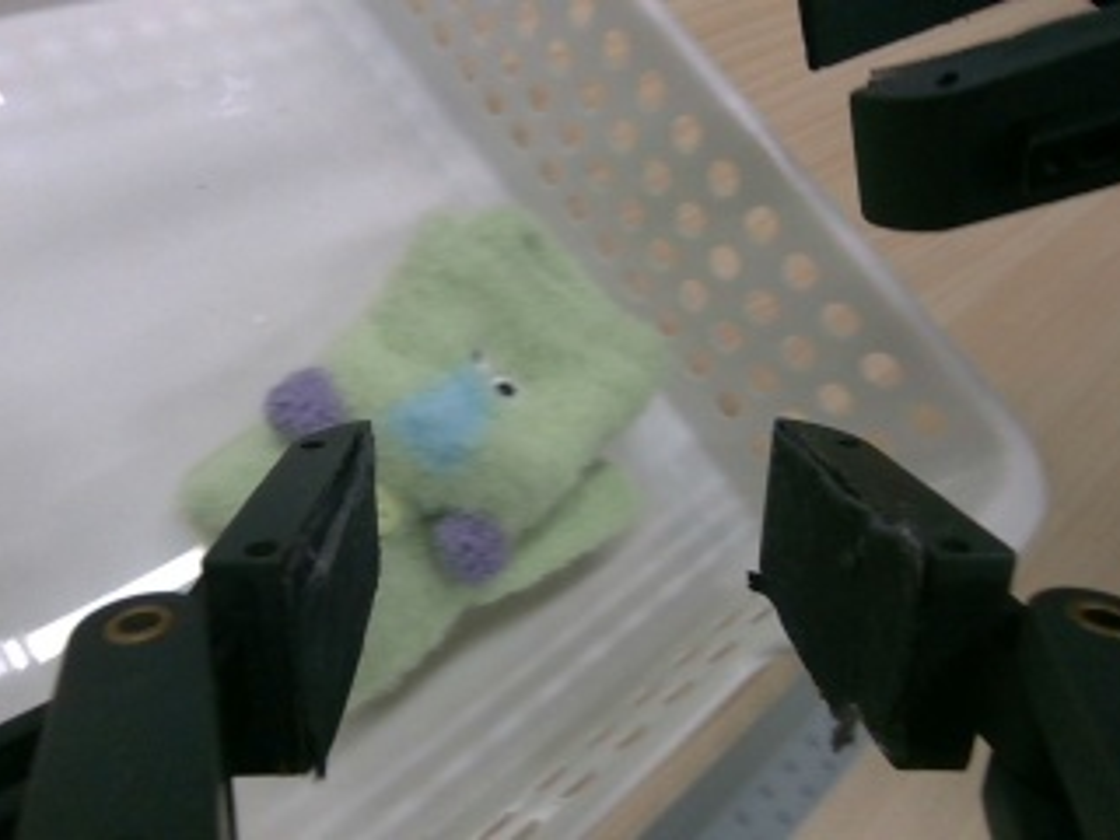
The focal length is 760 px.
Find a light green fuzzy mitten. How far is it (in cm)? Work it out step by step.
Pixel: (495, 365)
Endpoints: (330, 353), (555, 568)
Span in the image = √((555 - 330)² + (568 - 353)²) = 311 px
Actual span ≈ 7.2 cm
Depth = focal length · actual span / span in the image = 760 · 7.2 / 311 = 17.6 cm
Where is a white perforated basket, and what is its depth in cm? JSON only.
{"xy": [103, 197], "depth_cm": 21.1}
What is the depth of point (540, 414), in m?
0.18
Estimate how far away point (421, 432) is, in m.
0.16
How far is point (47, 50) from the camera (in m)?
0.22
